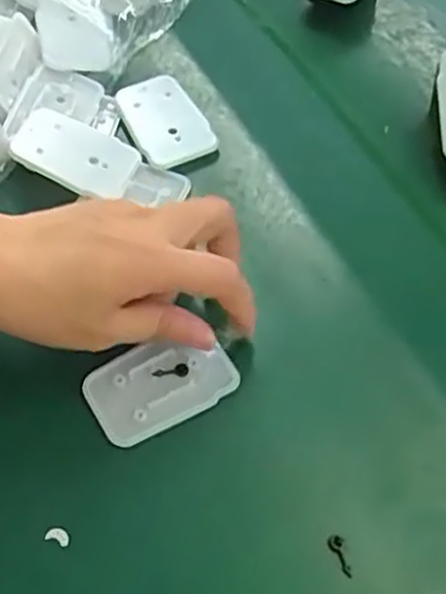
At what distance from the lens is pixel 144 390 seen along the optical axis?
0.344 m

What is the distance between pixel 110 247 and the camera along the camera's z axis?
0.976 feet

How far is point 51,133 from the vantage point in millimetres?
400

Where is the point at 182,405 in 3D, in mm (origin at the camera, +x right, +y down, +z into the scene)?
(-19, 51, 339)

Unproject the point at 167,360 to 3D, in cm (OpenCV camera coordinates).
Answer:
(-2.7, 3.1, 35.1)

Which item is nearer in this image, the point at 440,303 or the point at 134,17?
the point at 440,303

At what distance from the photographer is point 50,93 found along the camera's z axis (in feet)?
1.382

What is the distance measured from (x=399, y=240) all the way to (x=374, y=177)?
4.3 cm

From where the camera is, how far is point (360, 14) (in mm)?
474

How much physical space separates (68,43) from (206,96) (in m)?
0.091

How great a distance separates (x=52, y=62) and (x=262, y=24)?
149 mm

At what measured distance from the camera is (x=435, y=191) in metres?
0.422

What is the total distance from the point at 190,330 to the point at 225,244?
0.150 ft

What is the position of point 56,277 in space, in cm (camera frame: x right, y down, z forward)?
(-6.9, -0.8, 29.2)

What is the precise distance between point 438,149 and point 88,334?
22.8cm

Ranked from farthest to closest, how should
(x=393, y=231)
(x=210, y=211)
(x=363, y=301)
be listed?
(x=393, y=231) → (x=363, y=301) → (x=210, y=211)

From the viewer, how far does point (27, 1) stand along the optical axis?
1.472 ft

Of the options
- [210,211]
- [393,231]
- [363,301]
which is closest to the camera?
[210,211]

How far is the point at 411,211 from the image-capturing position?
428 millimetres

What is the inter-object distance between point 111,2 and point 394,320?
0.871 feet

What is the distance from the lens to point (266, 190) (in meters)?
0.410

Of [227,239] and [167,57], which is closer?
[227,239]

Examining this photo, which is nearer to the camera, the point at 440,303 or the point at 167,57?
the point at 440,303
